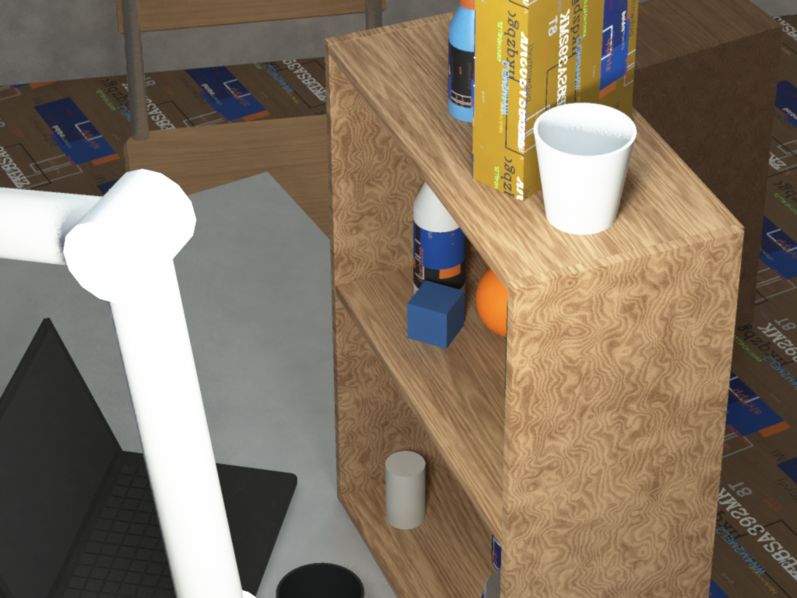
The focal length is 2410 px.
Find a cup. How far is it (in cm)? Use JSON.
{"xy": [583, 164], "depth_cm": 202.6}
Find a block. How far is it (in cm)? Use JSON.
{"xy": [435, 314], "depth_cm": 241.0}
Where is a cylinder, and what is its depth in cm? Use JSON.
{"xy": [405, 490], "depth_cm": 261.1}
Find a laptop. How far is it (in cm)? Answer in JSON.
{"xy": [100, 494], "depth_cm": 269.3}
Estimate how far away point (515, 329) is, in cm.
204.6
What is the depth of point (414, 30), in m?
2.37
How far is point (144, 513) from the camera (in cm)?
266.6
